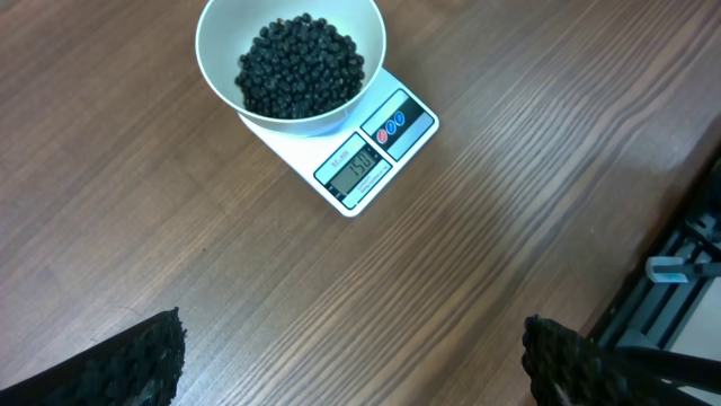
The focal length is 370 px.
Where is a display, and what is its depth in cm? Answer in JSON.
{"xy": [352, 174], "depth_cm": 38.1}
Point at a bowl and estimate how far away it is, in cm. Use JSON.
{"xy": [233, 18], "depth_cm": 34.9}
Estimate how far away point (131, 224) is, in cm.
37.5
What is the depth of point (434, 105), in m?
0.43
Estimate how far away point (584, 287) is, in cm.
38.9
